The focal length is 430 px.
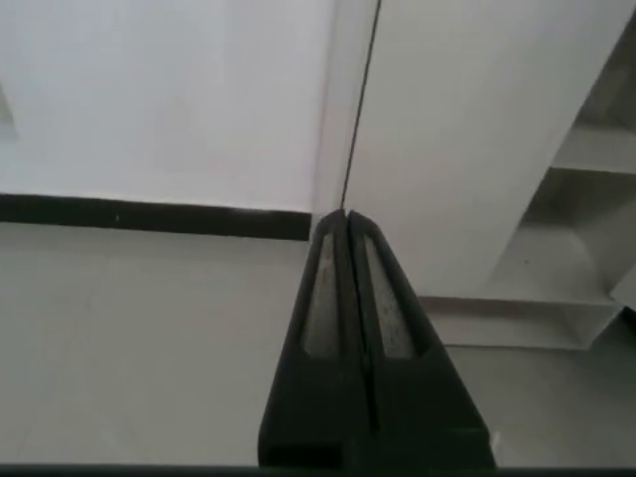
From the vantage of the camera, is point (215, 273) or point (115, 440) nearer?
point (115, 440)

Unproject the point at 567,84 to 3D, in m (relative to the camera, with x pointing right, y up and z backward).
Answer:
(0.288, 0.178, -0.505)

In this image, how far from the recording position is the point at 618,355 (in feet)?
2.892

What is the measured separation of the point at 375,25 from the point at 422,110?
11.3cm

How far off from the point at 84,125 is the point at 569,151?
33.61 inches

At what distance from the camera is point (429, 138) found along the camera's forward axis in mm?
539

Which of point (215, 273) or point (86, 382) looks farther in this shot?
point (215, 273)

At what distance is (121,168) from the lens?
2.863ft

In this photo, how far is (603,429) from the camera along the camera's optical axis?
761mm

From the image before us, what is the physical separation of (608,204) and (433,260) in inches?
15.30

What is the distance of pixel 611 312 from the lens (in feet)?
2.561

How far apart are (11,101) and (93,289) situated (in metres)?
0.374

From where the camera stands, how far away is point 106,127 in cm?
81.9

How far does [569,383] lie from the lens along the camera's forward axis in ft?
2.689

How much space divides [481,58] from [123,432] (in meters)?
0.704

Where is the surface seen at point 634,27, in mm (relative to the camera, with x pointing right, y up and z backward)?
(531, 356, -738)

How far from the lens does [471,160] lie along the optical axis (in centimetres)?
56.4

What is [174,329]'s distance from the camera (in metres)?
0.786

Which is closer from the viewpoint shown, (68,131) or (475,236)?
(475,236)

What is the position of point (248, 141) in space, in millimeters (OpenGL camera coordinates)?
(-137, 190, -848)

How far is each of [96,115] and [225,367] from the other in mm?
523
